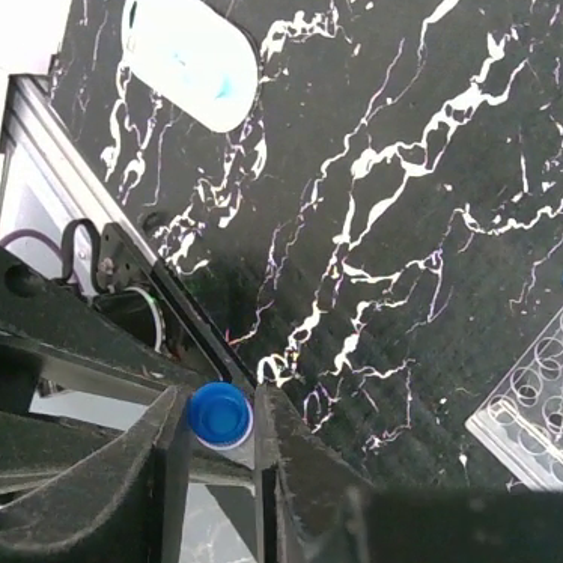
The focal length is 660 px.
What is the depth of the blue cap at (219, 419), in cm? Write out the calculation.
Real size ≈ 1.4 cm
Edge pixels: (219, 383), (219, 447)
Apparent size = 447 − 383 = 64 px
Distance from the camera = focal length × real size / apparent size = 660 × 1.4 / 64 = 14.4 cm
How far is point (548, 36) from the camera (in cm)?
29.4
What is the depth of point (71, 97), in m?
0.61
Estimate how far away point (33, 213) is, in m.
0.72
